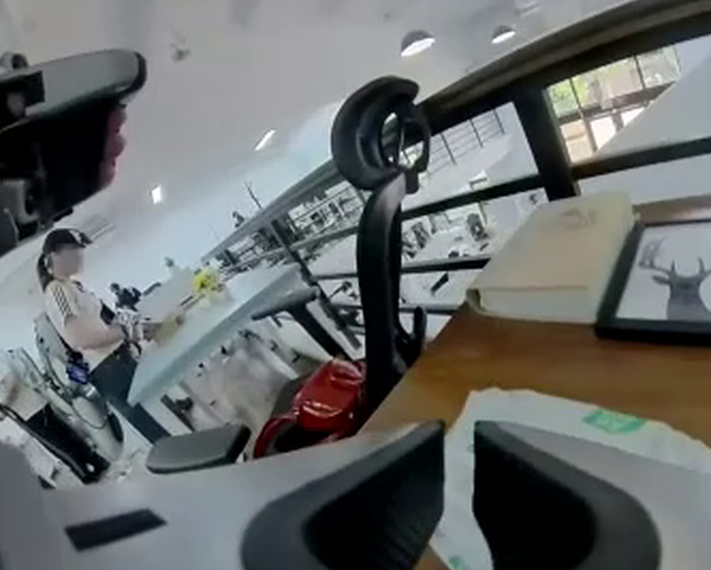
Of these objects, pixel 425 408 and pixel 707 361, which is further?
pixel 425 408

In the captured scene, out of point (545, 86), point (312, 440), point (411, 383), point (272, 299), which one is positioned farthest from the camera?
point (272, 299)

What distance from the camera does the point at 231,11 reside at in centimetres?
337.0

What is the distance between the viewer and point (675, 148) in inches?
11.67

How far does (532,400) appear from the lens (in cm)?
19.7

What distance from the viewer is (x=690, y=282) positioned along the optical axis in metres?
0.184

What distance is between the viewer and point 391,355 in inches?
19.68

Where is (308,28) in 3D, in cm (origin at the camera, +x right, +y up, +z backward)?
(-96.5, 379.8, -424.8)

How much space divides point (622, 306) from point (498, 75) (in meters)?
0.446

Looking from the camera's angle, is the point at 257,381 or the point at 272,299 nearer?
the point at 272,299

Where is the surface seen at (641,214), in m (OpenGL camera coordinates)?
(0.367, 0.090, -0.305)

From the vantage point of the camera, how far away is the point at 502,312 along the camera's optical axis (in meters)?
0.334

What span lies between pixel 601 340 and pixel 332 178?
924mm

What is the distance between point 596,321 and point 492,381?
0.112m

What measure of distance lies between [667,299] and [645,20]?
0.392m

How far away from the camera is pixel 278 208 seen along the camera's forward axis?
1418 millimetres

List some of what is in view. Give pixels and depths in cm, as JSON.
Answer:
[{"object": "pack", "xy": [577, 413], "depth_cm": 17.0}]

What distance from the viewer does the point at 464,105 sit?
529mm
